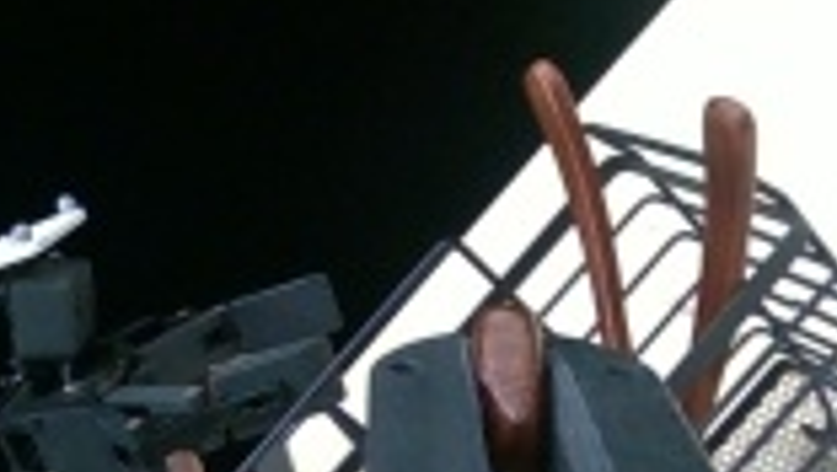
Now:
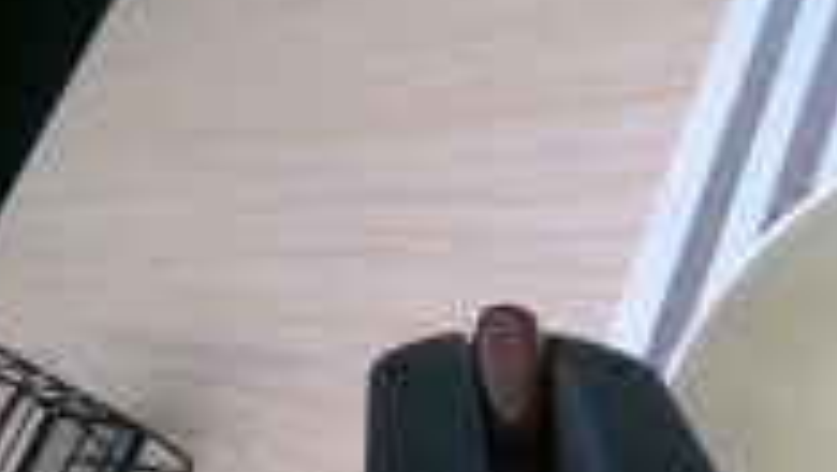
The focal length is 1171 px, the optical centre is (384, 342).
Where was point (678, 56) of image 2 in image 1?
out of view
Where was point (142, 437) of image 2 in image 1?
out of view
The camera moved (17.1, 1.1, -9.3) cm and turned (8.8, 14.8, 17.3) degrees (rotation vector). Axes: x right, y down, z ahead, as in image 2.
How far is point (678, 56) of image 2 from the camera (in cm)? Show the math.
Match in image 1: out of view, so can't triangulate
Depth ≈ 36.3 cm
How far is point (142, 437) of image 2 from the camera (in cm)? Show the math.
Match in image 1: out of view, so can't triangulate
Depth ≈ 43.2 cm
